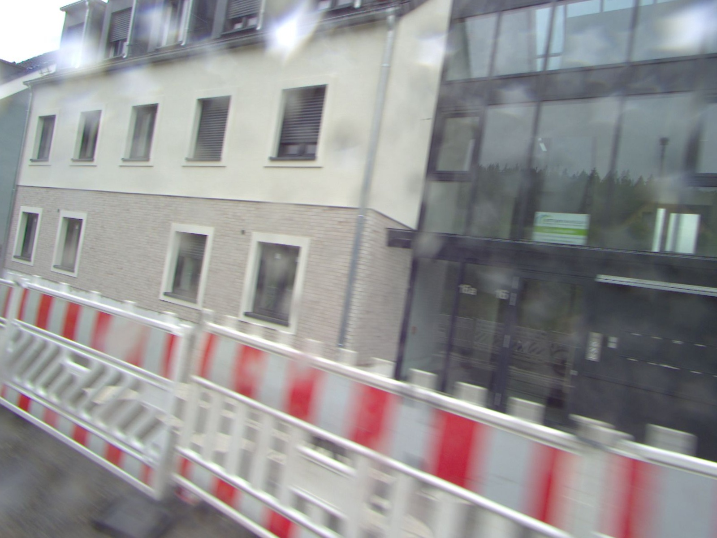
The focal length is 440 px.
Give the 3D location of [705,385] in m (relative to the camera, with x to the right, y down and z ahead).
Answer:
(4.82, 1.55, 5.94)

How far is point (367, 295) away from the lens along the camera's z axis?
24.1 ft

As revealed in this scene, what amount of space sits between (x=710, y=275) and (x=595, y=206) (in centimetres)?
385

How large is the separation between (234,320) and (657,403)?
717 cm

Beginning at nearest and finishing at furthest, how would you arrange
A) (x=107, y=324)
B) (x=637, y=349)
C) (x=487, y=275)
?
1. (x=637, y=349)
2. (x=107, y=324)
3. (x=487, y=275)

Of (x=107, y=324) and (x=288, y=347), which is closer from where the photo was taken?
(x=288, y=347)

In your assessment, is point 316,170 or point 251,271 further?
point 251,271

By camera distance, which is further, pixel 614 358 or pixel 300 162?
pixel 300 162

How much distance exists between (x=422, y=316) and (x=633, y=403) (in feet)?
13.8

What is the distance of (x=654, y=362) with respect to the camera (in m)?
6.28

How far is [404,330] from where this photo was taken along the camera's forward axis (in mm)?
8436

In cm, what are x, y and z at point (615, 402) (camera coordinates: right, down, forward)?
(388, 193, 648)

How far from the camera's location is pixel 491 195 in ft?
41.2

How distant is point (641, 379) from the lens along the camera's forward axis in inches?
250

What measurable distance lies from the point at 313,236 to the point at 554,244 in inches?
153

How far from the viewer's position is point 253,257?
8.49 meters

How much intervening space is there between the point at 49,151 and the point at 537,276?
14315 millimetres

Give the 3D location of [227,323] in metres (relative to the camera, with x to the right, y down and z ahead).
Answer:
(-2.53, 1.01, 8.64)

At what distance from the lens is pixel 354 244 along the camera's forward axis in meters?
7.23

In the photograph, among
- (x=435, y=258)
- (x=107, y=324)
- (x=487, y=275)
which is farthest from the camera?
(x=487, y=275)

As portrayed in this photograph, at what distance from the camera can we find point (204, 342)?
29.2 feet

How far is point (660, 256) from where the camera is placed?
5477 mm

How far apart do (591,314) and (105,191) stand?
37.5ft
